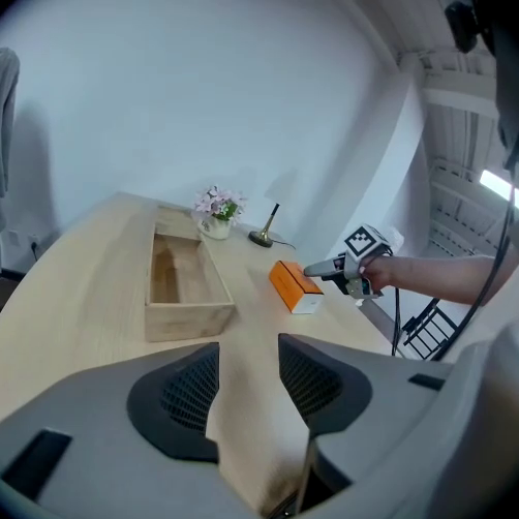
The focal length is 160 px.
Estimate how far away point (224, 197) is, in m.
0.475
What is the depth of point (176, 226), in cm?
34.8
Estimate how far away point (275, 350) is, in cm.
26.2
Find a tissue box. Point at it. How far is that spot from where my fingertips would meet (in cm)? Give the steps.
Where the fingertips would meet: pixel (261, 335), depth ≈ 11.0 cm
Tissue box: pixel (300, 293), depth ≈ 35.9 cm
Forward = object depth − fingertip depth = 35.9 − 11.0 = 24.9 cm
Right of the fingertips ≈ 11.0 cm
Down from the fingertips ≈ 1.8 cm
Total distance = √(forward² + right² + down²) = √(24.9² + 11.0² + 1.8²) = 27.3 cm
